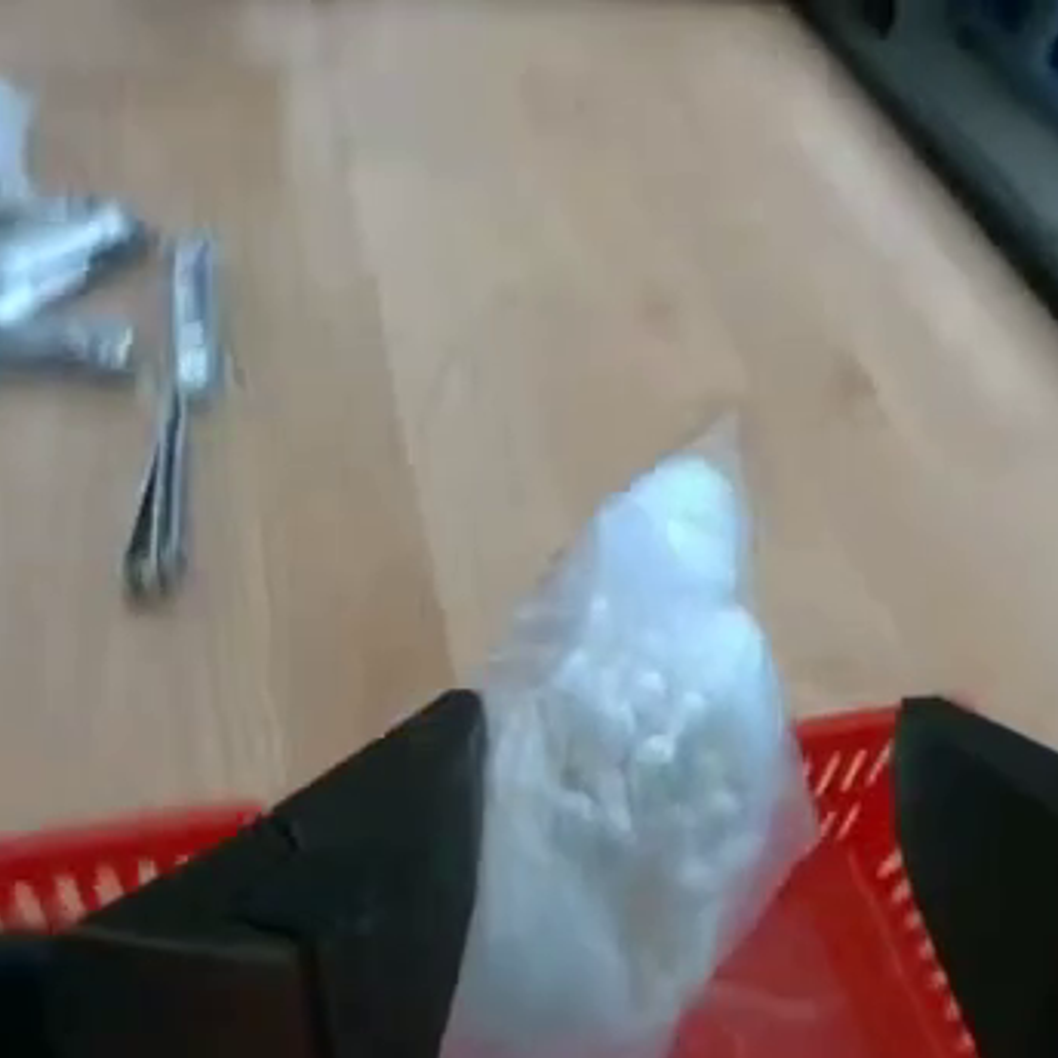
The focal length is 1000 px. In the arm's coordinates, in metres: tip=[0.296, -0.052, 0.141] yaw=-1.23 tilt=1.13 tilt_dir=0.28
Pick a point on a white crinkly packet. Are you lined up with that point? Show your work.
White crinkly packet: at (628, 770)
Where the gripper would land if lowered straight down: (649, 815)
Error right in the picture ≈ -0.003 m
Error up in the picture ≈ 0.004 m
Picture right, in the arm's axes = (cos(yaw), sin(yaw)) = (cos(-1.23), sin(-1.23)) = (0.334, -0.942)
Picture up, in the arm's axes = (-sin(yaw), cos(yaw)) = (0.942, 0.334)
Move = error right × picture right + error up × picture up = -0.003 × (0.334, -0.942) + 0.004 × (0.942, 0.334) = (0.003, 0.004) m
Target = tip + move = (0.296, -0.052) + (0.003, 0.004) = (0.299, -0.048) m
Length of the move = √(0.003² + 0.004²) = 0.005 m
Lined up (within 0.02 m)? 0.005 < 0.02, so yes
